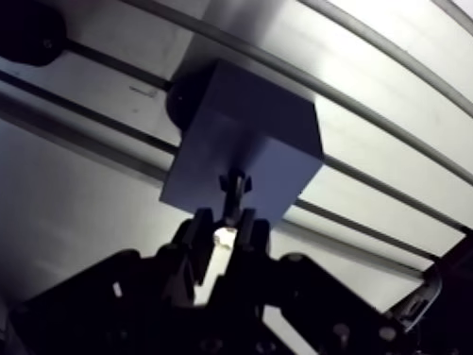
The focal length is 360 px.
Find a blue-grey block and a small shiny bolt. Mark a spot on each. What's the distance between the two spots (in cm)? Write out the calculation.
Blue-grey block: at (247, 122), depth ≈ 18.5 cm
Small shiny bolt: at (386, 331), depth ≈ 9.3 cm
Offset in the image plane ≈ 8.9 cm
Depth offset = 18.5 − 9.3 = 9.2 cm
Distance = √(offset in the image plane² + depth offset²) = √(8.9² + 9.2²) = 12.8 cm
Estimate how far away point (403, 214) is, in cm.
32.8
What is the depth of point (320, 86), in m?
0.249
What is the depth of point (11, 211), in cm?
29.6
